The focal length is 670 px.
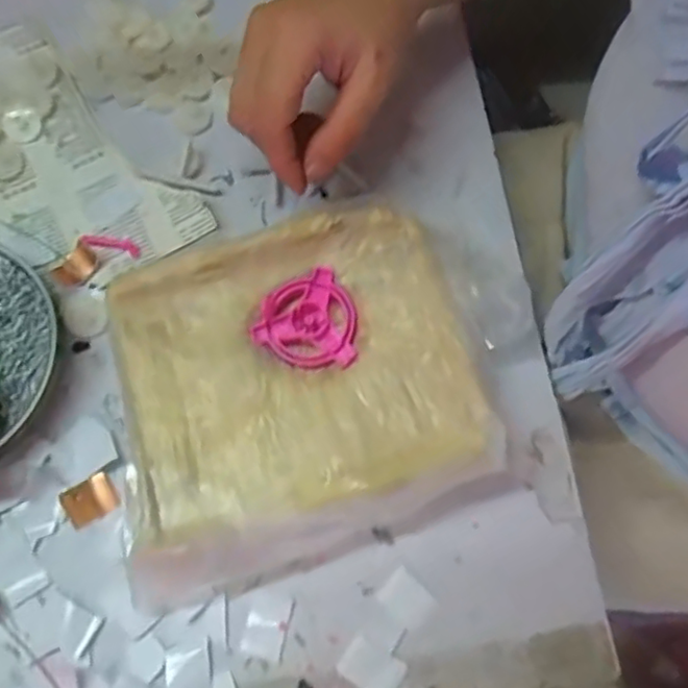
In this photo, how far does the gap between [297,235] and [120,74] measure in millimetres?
184

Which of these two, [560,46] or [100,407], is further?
[560,46]

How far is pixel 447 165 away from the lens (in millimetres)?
418

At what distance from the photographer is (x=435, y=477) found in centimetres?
32.5

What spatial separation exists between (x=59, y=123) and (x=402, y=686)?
38.6 cm

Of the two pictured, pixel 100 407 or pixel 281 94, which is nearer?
pixel 281 94

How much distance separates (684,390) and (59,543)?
1.007 ft

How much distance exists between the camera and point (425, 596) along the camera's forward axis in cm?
33.5

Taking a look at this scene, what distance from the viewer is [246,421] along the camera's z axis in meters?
0.341

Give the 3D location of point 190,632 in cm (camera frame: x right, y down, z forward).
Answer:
(-7.5, 14.1, 33.1)

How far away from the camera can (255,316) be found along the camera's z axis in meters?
0.361

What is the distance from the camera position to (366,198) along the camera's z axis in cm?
39.2

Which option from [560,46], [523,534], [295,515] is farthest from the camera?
[560,46]

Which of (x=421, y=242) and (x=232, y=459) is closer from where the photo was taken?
(x=232, y=459)

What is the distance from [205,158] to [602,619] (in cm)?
34.0

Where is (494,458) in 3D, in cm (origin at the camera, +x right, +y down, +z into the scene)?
(7.3, 5.5, 32.8)

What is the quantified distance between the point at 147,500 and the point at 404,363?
0.472 feet

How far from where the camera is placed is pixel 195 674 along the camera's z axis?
32.5 centimetres

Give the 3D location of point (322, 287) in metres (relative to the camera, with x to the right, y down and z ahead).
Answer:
(-0.012, -0.031, 0.367)

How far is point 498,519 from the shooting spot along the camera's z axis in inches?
13.86

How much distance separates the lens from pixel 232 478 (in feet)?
1.081

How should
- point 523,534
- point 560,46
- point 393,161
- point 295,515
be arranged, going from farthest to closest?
point 560,46
point 393,161
point 523,534
point 295,515

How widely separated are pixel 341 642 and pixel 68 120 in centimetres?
35.3
